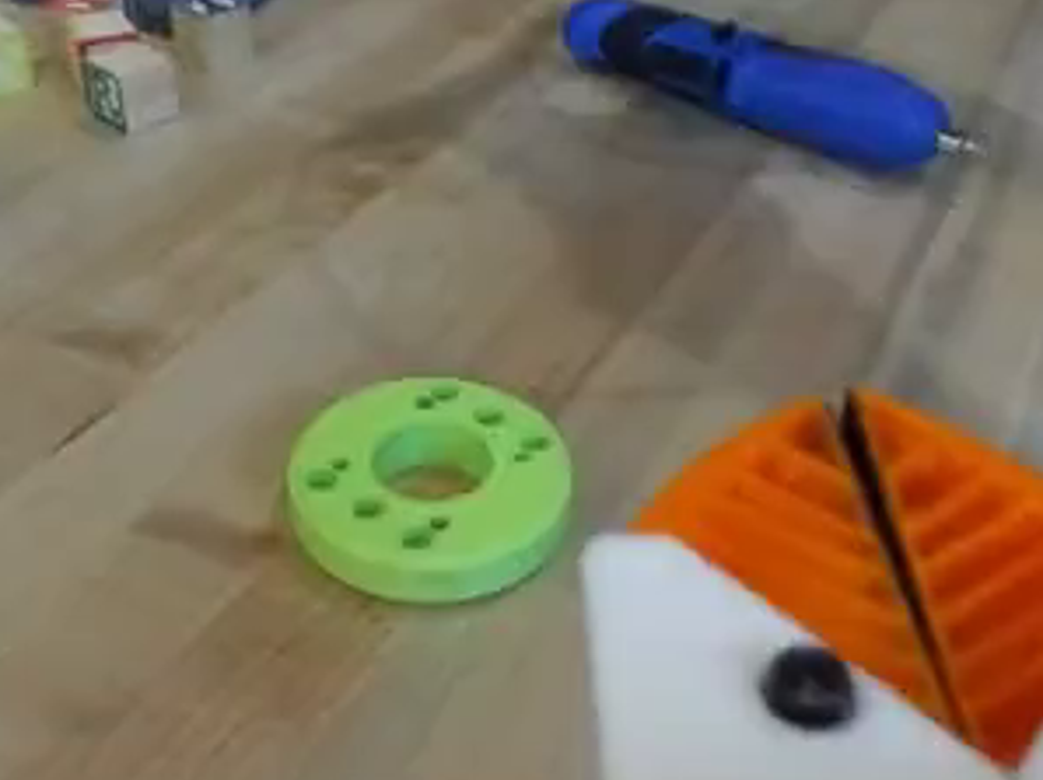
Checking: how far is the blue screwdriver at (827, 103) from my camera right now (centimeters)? That's 59.2 cm.
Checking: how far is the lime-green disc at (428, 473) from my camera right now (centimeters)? That's 41.4 cm.
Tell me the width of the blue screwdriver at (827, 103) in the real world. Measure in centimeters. The blue screwdriver at (827, 103): about 4.1 cm.
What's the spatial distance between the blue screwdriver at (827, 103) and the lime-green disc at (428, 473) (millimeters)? They're about 293 mm apart.
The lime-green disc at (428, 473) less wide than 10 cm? Yes
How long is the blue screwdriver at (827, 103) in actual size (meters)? Approximately 0.210 m.
